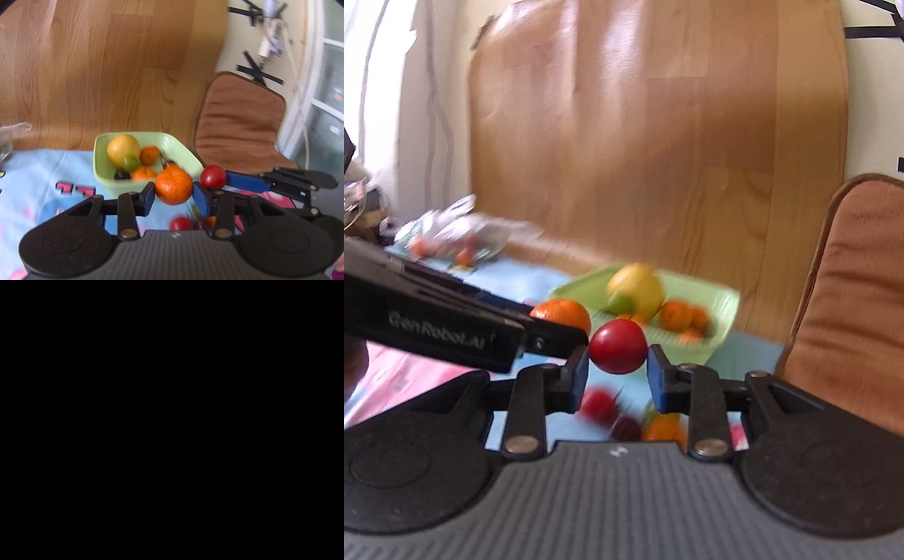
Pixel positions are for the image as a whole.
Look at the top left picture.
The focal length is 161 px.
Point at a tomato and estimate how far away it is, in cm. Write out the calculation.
Position in the image: (213, 176)
Edge pixels: (200, 176), (227, 177)
Apparent size = √((227 − 200)² + (177 − 176)²) = 27 px
Real size ≈ 3.0 cm
Distance from the camera = focal length × real size ÷ apparent size = 161 × 3.0 ÷ 27 = 17.9 cm
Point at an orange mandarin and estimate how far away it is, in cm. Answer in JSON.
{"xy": [173, 185], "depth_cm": 14.1}
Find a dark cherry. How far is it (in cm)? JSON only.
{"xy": [121, 174], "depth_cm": 23.9}
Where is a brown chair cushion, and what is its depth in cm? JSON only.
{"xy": [239, 125], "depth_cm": 45.5}
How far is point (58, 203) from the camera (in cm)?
18.4
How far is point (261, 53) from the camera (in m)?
0.354
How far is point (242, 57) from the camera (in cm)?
37.1
